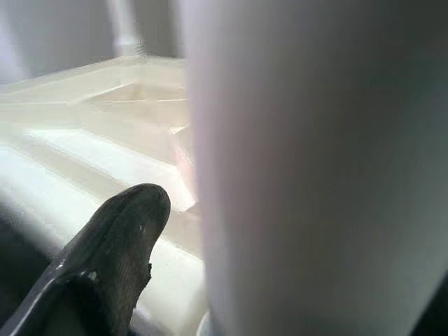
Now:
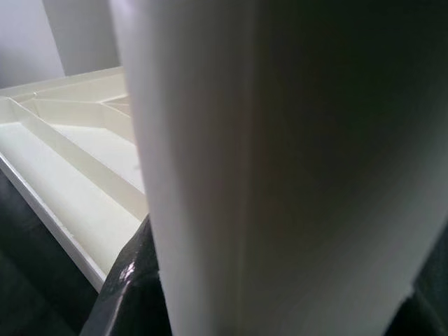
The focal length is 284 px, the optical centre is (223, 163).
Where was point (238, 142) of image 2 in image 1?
moved
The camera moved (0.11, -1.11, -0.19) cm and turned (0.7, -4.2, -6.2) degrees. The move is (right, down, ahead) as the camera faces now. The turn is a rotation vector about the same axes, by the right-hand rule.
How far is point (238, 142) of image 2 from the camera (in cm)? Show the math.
Match in image 1: it moved, so can't triangulate
Depth ≈ 5.1 cm
